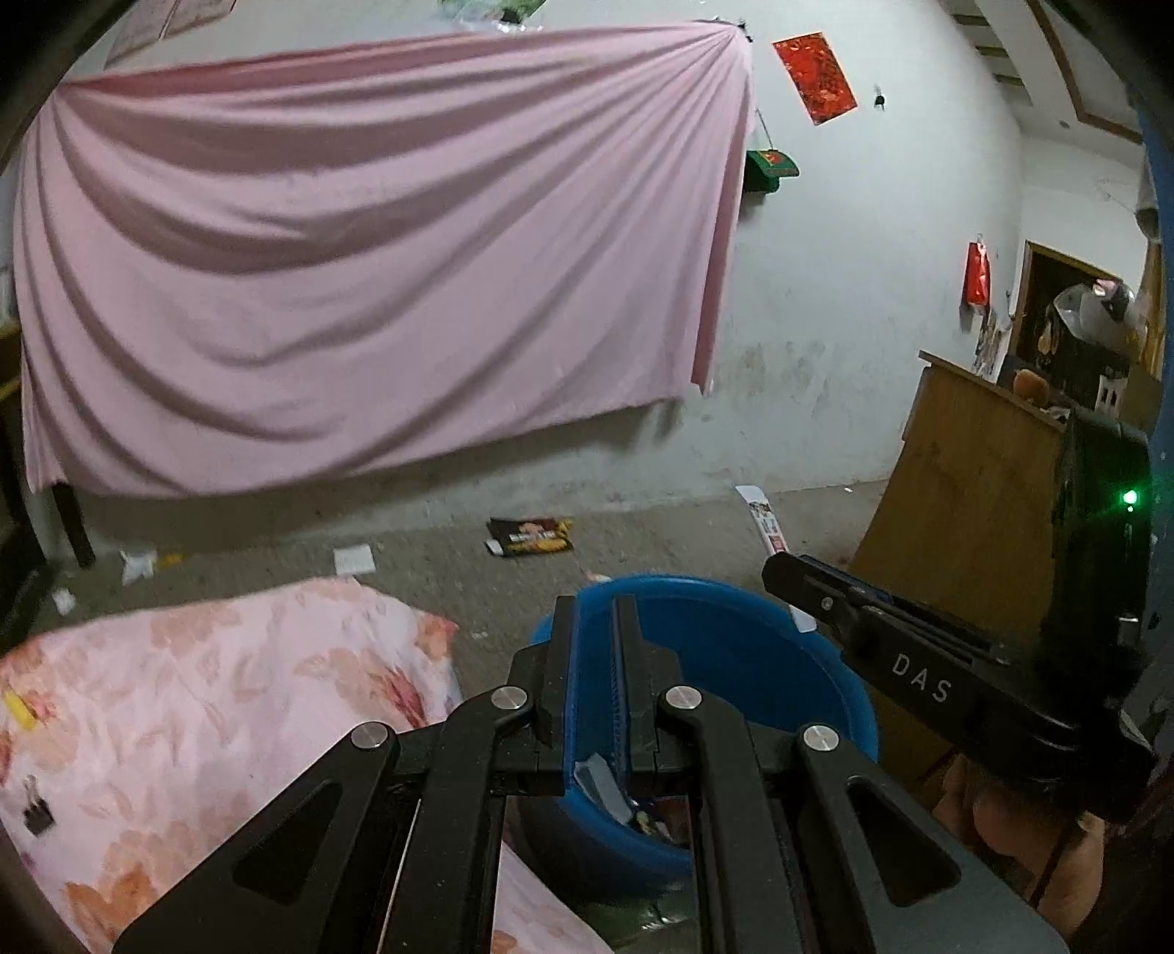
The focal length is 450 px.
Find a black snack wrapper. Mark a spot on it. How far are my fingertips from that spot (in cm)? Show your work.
Where the fingertips would meet: pixel (588, 613), depth ≈ 13.1 cm
Black snack wrapper: pixel (529, 537), depth ≈ 119.6 cm
Ahead = object depth - fingertip depth = 119.6 - 13.1 = 106.5 cm
Right of the fingertips ≈ -15.9 cm
Down from the fingertips ≈ 7.5 cm
Total distance = √(ahead² + right² + down²) = √(106.5² + (-15.9)² + 7.5²) = 107.9 cm
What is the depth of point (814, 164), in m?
1.01
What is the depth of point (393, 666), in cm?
25.5
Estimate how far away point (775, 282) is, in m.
1.19
